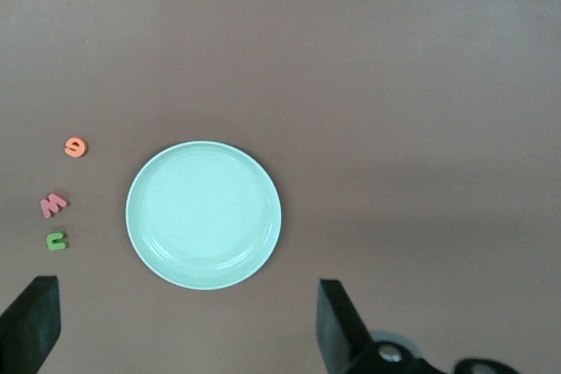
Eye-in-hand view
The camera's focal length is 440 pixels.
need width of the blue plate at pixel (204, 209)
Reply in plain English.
roughly 196 millimetres

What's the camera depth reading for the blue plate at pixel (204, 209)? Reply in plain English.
578 millimetres or so.

